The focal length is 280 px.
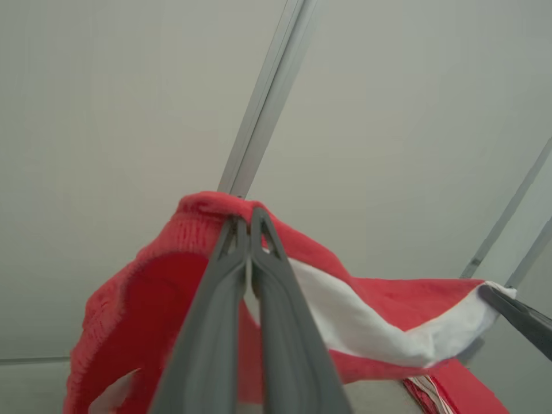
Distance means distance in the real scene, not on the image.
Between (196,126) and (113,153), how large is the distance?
14.1 centimetres

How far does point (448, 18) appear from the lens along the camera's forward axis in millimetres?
580

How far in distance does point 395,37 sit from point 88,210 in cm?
65.3

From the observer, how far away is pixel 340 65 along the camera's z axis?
53.2 cm

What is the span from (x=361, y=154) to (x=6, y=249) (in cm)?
69.2

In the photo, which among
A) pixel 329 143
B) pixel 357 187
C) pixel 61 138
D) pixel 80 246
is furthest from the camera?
pixel 357 187

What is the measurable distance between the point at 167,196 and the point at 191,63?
0.756 ft

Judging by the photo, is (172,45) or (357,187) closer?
(172,45)

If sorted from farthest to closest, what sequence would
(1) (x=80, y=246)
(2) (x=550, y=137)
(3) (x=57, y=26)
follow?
(2) (x=550, y=137), (1) (x=80, y=246), (3) (x=57, y=26)

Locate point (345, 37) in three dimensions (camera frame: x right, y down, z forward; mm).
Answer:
(127, -313, 514)

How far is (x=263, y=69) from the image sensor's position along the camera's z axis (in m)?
0.485

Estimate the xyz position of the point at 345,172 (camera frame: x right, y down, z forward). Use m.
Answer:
(0.156, -0.079, 0.646)

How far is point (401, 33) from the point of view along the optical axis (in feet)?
1.815

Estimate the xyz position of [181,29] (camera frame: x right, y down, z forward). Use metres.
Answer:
(-0.141, -0.268, 0.401)

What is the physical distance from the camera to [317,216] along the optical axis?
0.682 meters

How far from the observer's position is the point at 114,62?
38.1 centimetres

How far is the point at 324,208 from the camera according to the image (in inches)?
26.47

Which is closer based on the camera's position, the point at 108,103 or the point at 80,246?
the point at 108,103

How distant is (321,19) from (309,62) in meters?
0.072

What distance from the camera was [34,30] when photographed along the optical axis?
325 mm

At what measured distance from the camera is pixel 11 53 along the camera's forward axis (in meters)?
0.324

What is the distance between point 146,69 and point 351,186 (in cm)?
48.1
